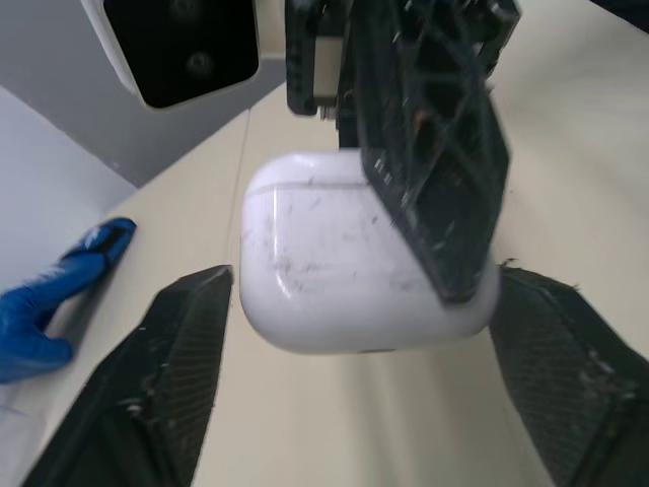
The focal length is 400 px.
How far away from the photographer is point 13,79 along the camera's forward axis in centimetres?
57.7

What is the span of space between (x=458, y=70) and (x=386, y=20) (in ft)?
0.059

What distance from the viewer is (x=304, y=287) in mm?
79

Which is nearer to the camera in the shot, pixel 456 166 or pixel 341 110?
pixel 456 166

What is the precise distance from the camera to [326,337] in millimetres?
80

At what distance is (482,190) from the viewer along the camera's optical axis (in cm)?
6.8

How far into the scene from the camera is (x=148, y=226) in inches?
21.96

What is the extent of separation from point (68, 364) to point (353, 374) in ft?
1.266

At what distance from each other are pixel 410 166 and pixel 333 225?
0.022 m

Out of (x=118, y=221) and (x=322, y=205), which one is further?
(x=118, y=221)

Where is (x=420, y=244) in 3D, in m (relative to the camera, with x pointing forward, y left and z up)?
(0.074, -0.017, 0.000)

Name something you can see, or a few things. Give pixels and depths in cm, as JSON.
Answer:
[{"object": "earbud case", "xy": [354, 259], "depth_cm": 8.1}]

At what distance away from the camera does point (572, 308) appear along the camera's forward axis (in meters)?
0.068

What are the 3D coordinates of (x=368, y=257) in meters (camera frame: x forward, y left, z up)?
(0.081, -0.009, -0.002)

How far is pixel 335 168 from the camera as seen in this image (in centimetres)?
9.0

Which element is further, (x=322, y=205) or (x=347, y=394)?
(x=347, y=394)

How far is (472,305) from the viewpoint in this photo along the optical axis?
79 millimetres
